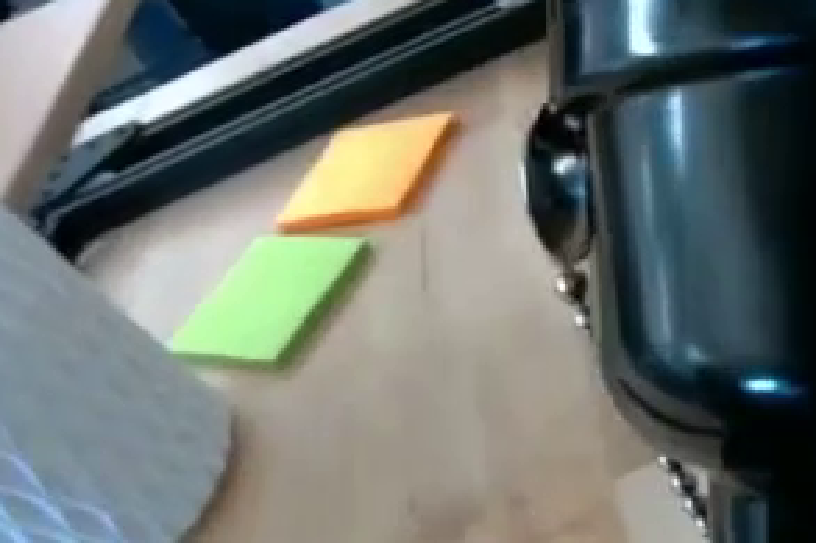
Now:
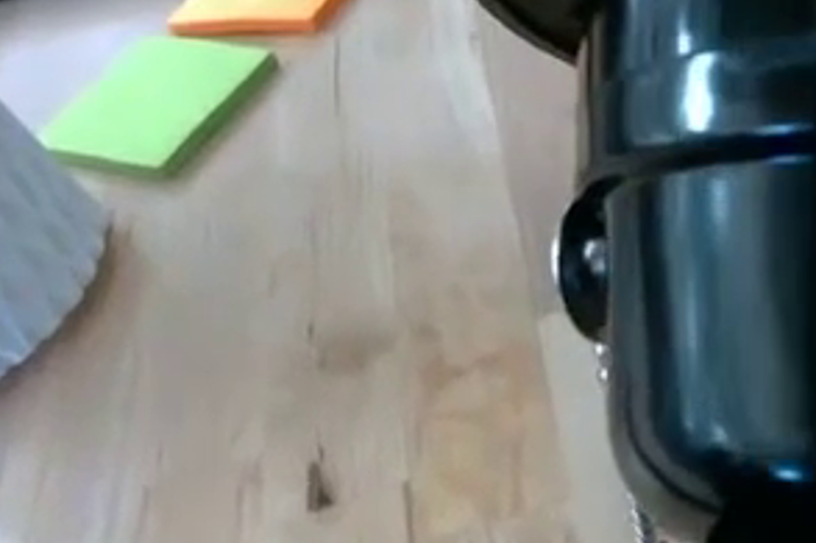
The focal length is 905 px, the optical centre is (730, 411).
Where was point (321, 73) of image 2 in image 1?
[410, 254]
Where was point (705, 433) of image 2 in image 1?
moved
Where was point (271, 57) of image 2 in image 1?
[365, 245]
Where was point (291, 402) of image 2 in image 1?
out of view
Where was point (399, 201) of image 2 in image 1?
[485, 372]
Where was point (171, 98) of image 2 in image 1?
[281, 294]
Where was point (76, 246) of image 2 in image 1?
[207, 446]
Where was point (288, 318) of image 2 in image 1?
[391, 496]
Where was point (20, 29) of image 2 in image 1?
[156, 242]
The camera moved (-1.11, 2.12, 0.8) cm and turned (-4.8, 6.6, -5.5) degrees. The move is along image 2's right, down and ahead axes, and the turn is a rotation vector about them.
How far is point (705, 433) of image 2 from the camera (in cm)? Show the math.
Same point in image 1: it moved, so can't triangulate
Depth by eye ≈ 6.4 cm
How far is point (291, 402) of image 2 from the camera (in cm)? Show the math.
Same point in image 1: out of view, so can't triangulate
Depth by eye ≈ 27.7 cm
